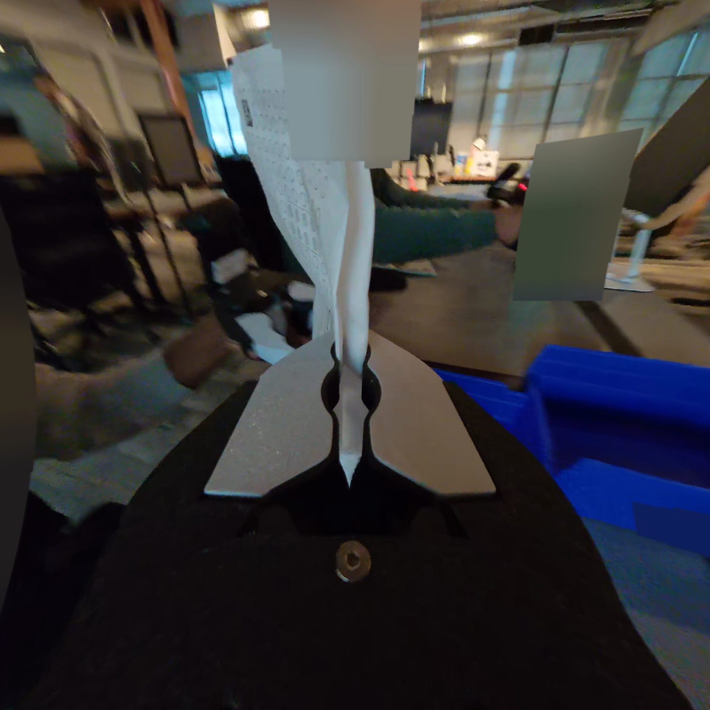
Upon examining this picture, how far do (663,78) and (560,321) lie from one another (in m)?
7.321

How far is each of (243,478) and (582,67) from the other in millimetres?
7654

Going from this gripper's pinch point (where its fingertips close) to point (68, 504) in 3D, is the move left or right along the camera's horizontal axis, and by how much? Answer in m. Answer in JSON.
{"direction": "left", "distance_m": 1.021}

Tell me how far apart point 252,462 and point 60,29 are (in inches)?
272.47

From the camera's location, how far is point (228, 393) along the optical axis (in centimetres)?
153.8

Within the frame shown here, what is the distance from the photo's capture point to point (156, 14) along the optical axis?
3.827 m

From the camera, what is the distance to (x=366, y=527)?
325mm

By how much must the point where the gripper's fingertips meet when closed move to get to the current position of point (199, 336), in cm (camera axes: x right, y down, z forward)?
(-19.4, -1.3, 23.2)

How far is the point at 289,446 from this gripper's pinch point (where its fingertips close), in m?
0.079

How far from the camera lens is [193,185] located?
1.621 m

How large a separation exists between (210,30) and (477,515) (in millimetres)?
6826

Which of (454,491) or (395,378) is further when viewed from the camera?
(395,378)

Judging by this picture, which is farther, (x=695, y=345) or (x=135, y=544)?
(x=695, y=345)

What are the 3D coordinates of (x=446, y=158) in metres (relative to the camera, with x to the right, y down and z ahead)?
(1.384, -2.966, 4.487)

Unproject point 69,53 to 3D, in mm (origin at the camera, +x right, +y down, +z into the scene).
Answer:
(-3869, -4095, 4040)

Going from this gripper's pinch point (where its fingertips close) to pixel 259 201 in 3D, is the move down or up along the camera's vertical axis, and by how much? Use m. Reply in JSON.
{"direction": "up", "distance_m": 0.432}

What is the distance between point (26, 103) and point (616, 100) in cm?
851.8

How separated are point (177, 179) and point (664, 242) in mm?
5042

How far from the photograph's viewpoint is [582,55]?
476.3cm

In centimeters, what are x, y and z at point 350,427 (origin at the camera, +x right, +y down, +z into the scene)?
(-0.2, 3.1, 12.6)

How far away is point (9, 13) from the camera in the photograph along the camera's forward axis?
11.512 feet

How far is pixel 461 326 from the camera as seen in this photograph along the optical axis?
618 millimetres

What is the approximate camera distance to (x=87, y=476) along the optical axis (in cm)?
116.4

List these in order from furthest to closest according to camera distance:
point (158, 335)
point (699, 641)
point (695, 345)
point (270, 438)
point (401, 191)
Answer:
1. point (158, 335)
2. point (401, 191)
3. point (695, 345)
4. point (699, 641)
5. point (270, 438)

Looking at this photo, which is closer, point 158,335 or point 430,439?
point 430,439

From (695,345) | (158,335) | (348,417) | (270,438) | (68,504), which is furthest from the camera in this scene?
(158,335)

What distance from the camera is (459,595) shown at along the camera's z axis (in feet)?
0.149
